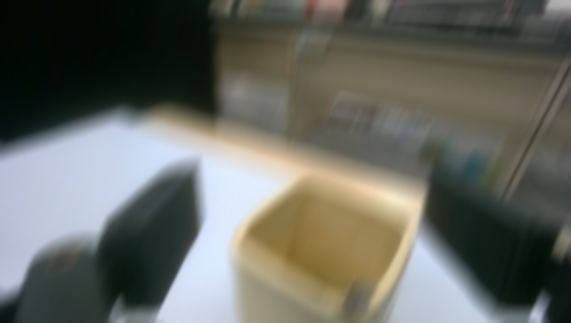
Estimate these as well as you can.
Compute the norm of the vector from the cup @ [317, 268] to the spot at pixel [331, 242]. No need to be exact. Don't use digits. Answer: Three centimetres.
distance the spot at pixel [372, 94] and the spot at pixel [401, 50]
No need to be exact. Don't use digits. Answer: Twenty-five centimetres.
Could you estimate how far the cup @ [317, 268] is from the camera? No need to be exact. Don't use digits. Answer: Twenty-two centimetres.
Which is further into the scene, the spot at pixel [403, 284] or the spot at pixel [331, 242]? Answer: The spot at pixel [403, 284].
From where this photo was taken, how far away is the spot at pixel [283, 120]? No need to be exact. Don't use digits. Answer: Two hundred sixteen centimetres.
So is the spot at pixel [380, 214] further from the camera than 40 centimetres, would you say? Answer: No.
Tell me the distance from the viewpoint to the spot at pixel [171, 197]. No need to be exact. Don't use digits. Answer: Seven centimetres.
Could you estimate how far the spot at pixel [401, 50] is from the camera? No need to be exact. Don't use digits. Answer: One hundred thirty-three centimetres.
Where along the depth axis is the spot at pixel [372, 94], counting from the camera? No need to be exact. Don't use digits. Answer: One hundred fifty centimetres.
